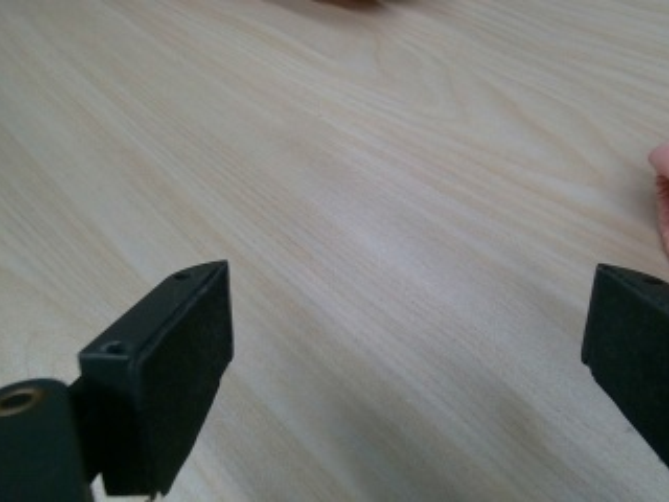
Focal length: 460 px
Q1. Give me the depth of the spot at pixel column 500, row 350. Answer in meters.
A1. approx. 0.13 meters

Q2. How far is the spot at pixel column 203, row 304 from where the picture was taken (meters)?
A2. approx. 0.08 meters

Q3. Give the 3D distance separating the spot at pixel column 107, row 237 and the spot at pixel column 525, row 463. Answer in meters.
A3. approx. 0.16 meters

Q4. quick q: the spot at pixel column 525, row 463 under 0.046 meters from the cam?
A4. no

